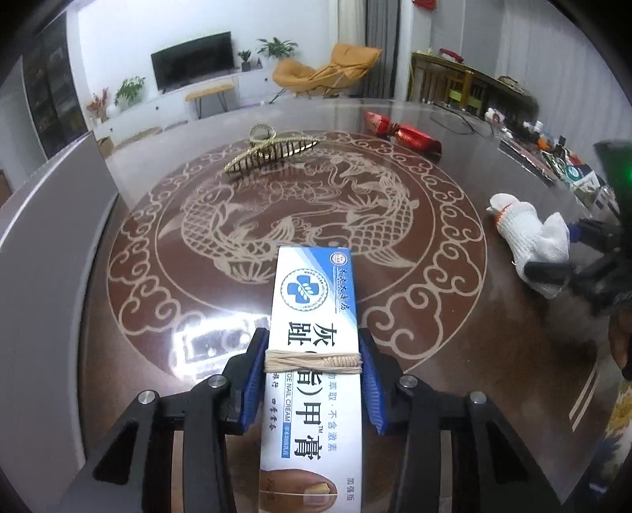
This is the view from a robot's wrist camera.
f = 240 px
Q: hey which is further back, pixel (x=321, y=284) or pixel (x=273, y=123)
A: pixel (x=273, y=123)
Q: Determine the distance from pixel (x=217, y=126) to pixel (x=461, y=101). (Unit: millimetres)
A: 2006 mm
Q: Is pixel (x=461, y=101) or is pixel (x=217, y=126) the farther one from the camera?
A: pixel (x=461, y=101)
Q: What is the direct line distance between pixel (x=273, y=123) and pixel (x=394, y=341)? (Unit: millimetres)
A: 367 mm
Q: Estimate the distance that separates pixel (x=355, y=191) and pixel (x=443, y=217). (Unit: millimetres)
A: 85 mm
